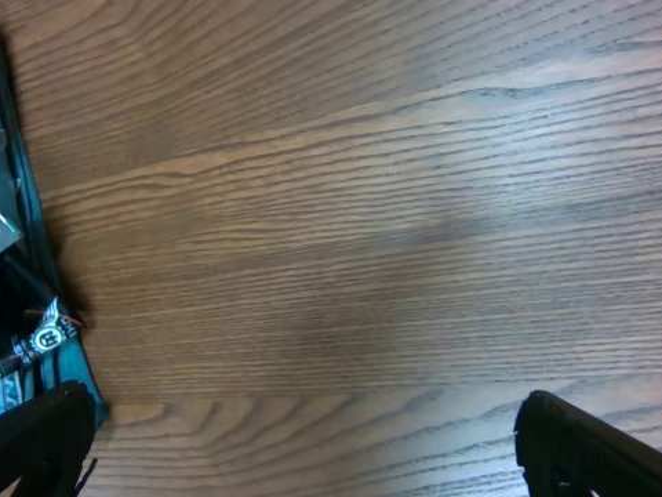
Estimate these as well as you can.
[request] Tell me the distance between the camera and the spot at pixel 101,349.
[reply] 312mm
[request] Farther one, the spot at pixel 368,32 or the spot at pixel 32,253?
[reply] the spot at pixel 32,253
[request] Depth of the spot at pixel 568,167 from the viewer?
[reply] 230mm
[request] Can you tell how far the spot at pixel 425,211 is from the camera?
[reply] 249mm
